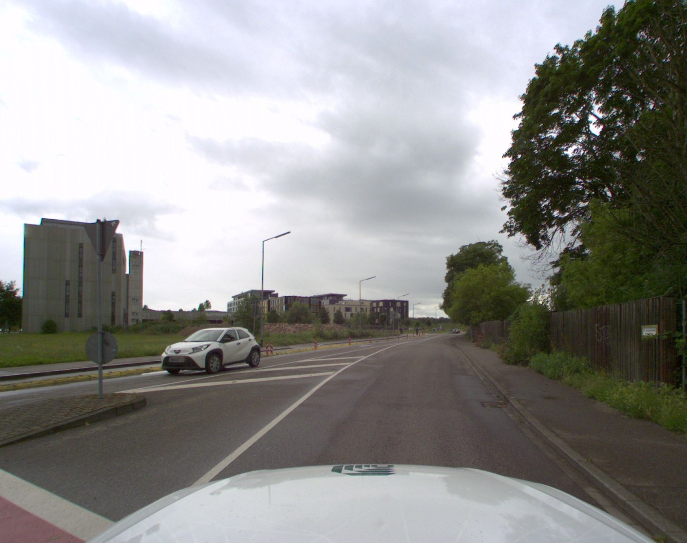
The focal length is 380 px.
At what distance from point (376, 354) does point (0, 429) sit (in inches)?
676

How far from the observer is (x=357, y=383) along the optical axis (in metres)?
10.1

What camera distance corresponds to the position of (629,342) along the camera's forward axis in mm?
7900

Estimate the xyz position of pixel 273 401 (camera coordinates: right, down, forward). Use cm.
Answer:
(-138, 254, 737)

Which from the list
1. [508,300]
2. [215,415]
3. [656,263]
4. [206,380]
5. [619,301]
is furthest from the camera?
[508,300]

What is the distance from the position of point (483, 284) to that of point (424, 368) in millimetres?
30557

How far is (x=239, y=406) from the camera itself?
6927 millimetres

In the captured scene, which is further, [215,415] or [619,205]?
[619,205]

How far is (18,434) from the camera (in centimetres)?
481

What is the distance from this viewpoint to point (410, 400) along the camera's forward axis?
25.5ft

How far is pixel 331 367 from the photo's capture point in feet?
46.3

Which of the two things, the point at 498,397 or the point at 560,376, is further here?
the point at 560,376

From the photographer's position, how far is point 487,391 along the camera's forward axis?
9.09 meters

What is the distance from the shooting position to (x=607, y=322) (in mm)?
9153

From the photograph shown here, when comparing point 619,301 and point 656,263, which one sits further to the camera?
point 619,301

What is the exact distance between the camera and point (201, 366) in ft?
39.2

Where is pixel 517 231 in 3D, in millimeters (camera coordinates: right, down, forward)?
(12072, -2640, 26427)

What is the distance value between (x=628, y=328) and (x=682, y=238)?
1991 millimetres

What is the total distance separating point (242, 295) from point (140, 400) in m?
36.3

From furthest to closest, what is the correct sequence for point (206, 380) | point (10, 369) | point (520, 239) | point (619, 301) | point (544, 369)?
point (520, 239) > point (10, 369) > point (544, 369) > point (206, 380) > point (619, 301)

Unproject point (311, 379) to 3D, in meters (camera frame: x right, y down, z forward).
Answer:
(-0.89, 3.06, 10.65)

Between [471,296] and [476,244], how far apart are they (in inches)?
495

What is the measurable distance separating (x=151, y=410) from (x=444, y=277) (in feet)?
195
